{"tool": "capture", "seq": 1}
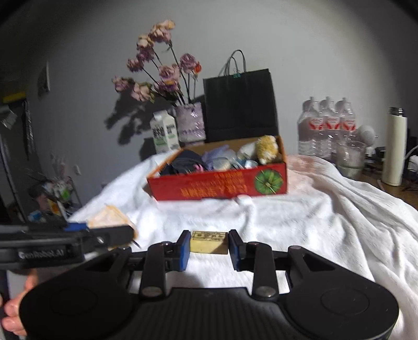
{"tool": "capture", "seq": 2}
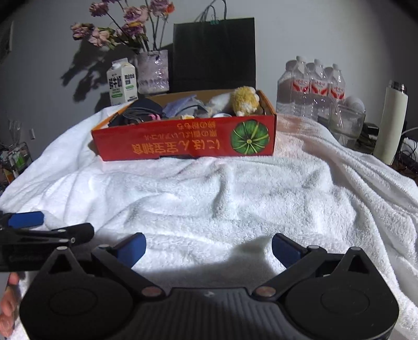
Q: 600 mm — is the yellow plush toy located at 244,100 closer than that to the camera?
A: Yes.
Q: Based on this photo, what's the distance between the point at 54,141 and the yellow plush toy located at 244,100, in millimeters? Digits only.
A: 446
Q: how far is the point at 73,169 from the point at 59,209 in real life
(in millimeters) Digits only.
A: 149
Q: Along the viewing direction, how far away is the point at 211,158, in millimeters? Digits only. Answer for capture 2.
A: 308
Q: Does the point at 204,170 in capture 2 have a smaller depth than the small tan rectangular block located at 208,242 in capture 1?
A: No.
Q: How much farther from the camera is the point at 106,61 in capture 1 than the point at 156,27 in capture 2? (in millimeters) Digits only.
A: 442
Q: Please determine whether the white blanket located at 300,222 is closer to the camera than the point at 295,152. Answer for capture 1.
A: Yes.
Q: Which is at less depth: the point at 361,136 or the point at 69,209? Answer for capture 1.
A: point at 361,136
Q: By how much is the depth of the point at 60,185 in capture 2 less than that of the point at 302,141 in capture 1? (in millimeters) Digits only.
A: 459
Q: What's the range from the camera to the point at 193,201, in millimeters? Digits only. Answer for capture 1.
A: 458
